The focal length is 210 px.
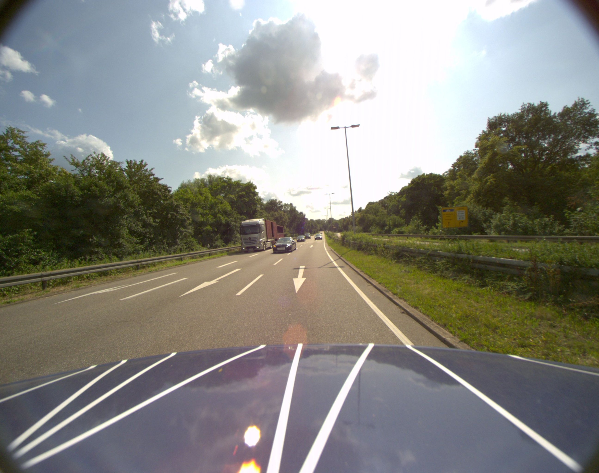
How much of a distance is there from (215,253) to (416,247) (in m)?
19.0

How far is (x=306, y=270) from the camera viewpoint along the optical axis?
9933 mm

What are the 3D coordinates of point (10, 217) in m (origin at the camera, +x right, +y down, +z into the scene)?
(-13.19, -0.98, 9.55)

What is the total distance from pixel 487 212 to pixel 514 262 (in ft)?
76.8

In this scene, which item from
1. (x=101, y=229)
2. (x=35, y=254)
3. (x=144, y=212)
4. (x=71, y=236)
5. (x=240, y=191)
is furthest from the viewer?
(x=240, y=191)

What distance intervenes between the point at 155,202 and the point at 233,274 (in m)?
14.5

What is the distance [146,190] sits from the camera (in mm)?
17817

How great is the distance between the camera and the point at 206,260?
58.1ft

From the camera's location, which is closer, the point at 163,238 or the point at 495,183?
the point at 163,238

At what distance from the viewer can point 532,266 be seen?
3715 mm

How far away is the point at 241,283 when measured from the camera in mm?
7691

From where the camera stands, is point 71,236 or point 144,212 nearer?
point 71,236

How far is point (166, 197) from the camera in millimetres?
19425

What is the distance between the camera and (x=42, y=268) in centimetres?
970

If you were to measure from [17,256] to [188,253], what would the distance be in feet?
30.8

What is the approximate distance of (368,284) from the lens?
655 cm

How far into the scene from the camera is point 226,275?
9646 mm

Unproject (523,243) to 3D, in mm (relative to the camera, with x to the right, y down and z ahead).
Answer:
(16891, 367, 15925)

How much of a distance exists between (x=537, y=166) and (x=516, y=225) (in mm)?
22419

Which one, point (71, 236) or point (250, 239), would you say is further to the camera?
point (250, 239)

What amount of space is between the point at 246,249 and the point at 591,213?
90.4 ft

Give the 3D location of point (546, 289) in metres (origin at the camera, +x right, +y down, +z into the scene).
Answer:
(3.96, 0.81, 3.39)

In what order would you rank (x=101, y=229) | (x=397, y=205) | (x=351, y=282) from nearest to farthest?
(x=351, y=282), (x=101, y=229), (x=397, y=205)
